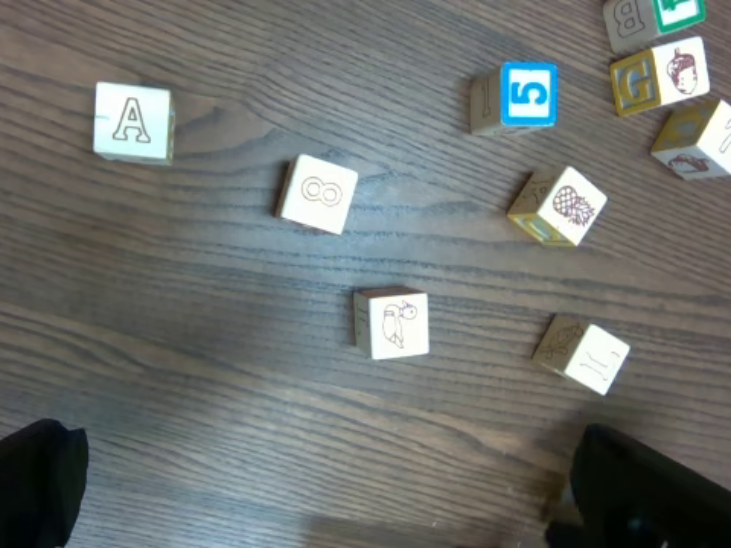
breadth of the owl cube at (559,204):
3.9 cm
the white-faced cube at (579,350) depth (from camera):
26.0 cm
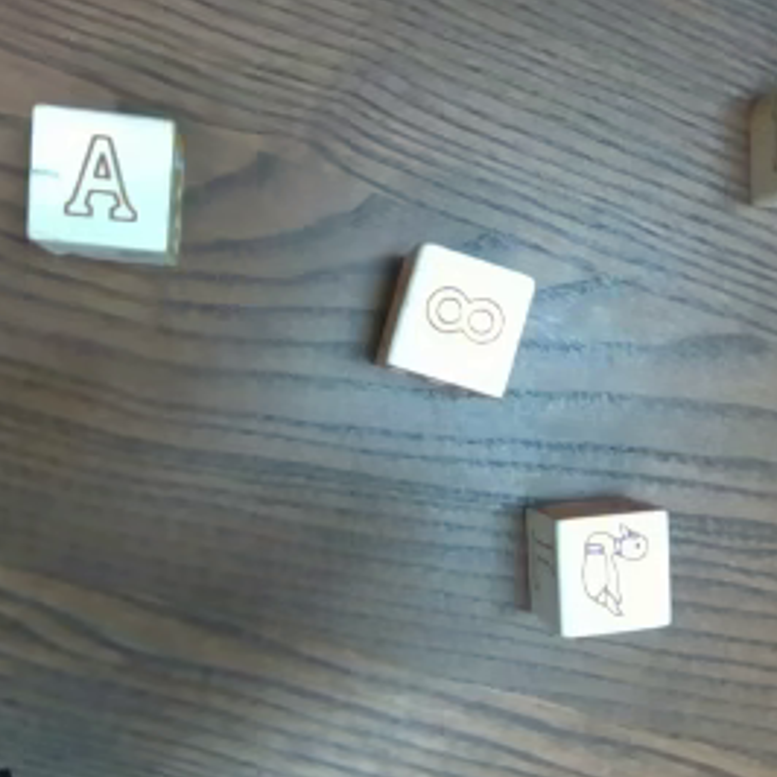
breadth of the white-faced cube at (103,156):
3.2 cm
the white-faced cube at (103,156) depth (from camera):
20.9 cm
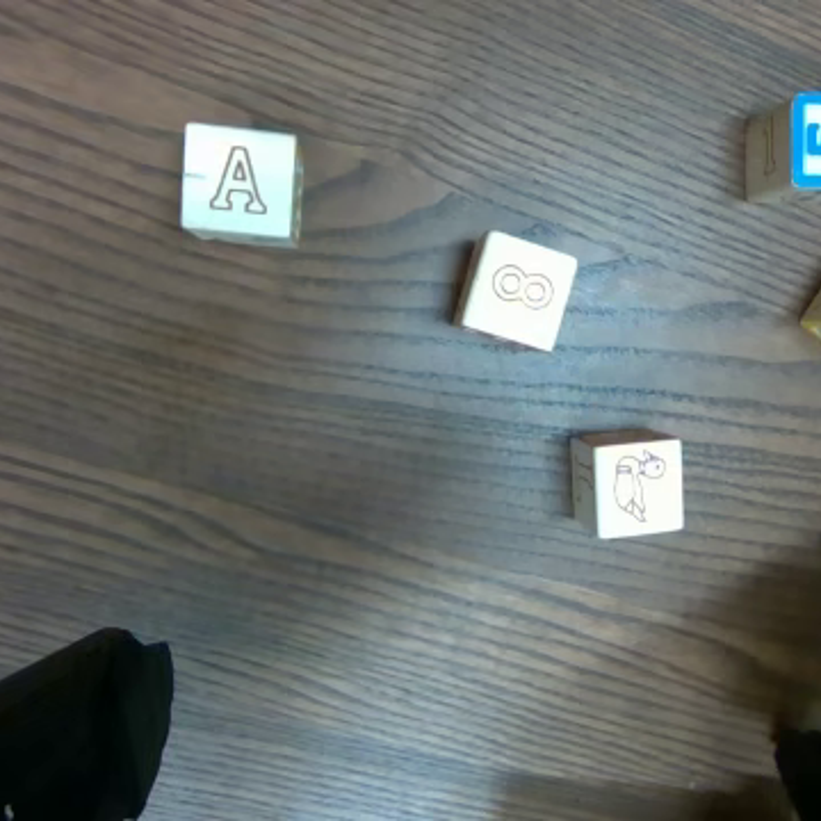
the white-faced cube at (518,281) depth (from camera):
22.6 cm
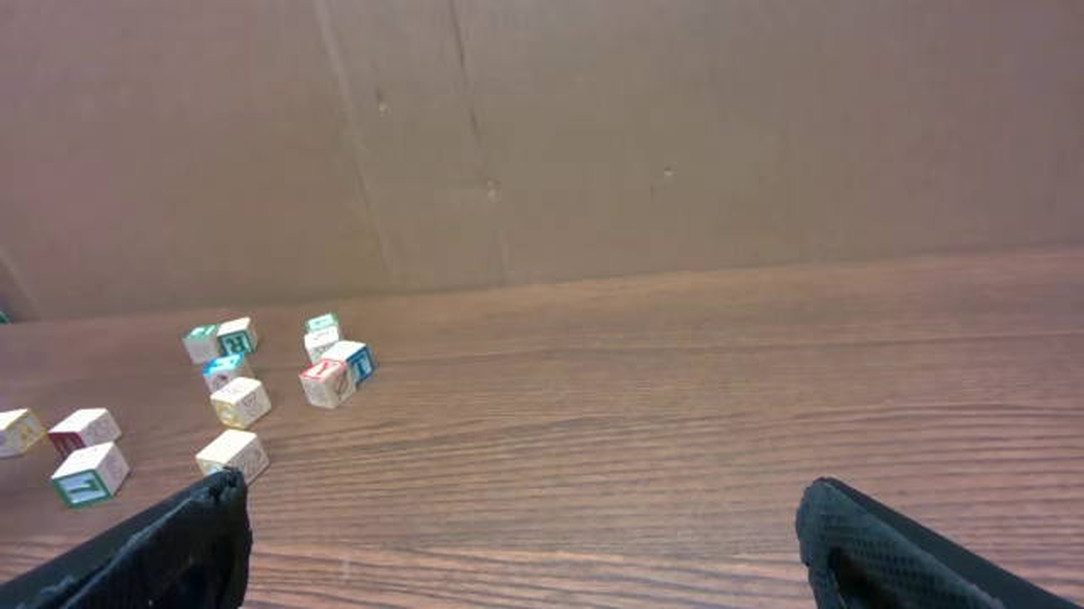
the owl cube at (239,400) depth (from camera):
45.3 cm
